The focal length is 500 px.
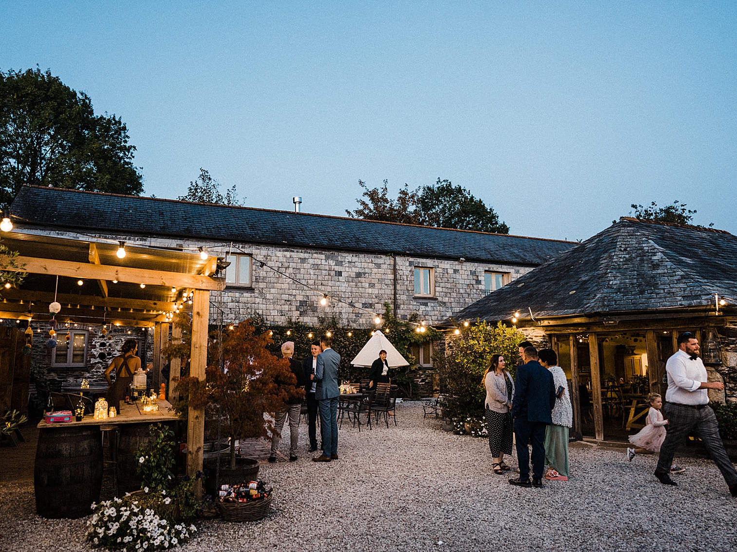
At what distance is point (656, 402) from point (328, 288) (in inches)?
437

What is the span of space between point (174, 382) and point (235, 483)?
2730mm

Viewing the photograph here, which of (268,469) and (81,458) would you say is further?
(268,469)

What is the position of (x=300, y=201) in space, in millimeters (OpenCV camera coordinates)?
(-3318, -3588, 24214)

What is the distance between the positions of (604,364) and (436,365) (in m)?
6.89

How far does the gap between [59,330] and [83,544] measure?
1262 centimetres

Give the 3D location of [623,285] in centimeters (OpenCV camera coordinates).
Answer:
(469, 18, 943)

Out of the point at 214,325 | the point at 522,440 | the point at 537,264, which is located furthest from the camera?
the point at 537,264

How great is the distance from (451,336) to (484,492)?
8.12 m

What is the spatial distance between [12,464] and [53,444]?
321 cm

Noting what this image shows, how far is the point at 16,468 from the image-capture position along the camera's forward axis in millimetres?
6631

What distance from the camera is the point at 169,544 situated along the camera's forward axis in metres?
4.09

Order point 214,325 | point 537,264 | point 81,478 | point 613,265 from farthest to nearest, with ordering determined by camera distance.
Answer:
point 537,264
point 214,325
point 613,265
point 81,478

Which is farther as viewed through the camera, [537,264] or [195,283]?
[537,264]

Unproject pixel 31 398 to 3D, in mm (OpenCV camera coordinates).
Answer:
(-8468, 3080, 12352)

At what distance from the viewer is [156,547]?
158 inches

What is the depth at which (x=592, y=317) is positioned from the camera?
29.5 feet

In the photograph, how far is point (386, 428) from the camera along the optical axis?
34.9 ft

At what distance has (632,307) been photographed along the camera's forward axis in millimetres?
8578

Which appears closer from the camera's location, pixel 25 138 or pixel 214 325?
pixel 214 325

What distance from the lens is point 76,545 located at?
160 inches

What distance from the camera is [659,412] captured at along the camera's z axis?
26.4ft

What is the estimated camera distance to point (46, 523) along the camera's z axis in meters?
4.52
